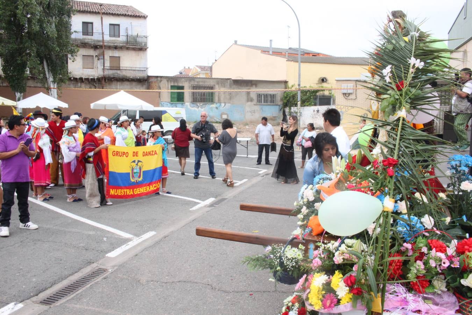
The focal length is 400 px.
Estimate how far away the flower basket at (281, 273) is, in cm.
321.7
